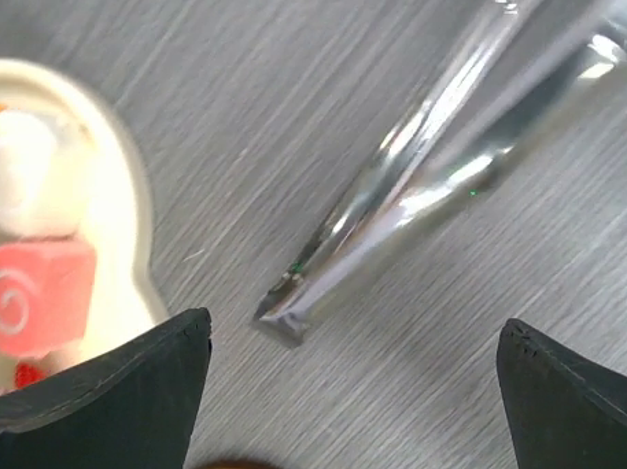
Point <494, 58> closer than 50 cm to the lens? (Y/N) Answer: Y
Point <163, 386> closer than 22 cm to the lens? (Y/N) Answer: Y
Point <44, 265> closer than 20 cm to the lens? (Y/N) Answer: N
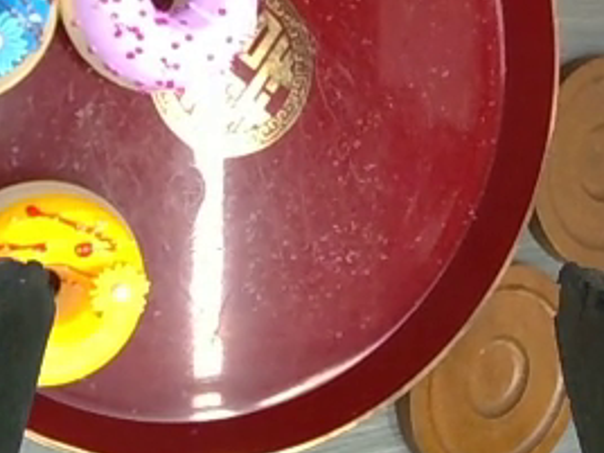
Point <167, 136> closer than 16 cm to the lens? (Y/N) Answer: N
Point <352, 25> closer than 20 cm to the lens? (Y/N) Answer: N
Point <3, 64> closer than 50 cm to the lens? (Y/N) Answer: Y
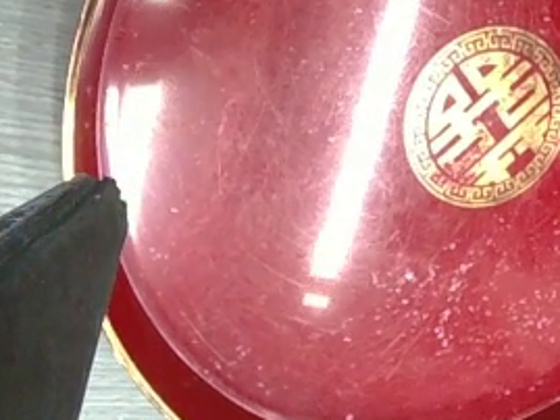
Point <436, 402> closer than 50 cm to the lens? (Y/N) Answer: Y
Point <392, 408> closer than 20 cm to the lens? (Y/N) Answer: N
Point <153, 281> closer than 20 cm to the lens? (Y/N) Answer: N
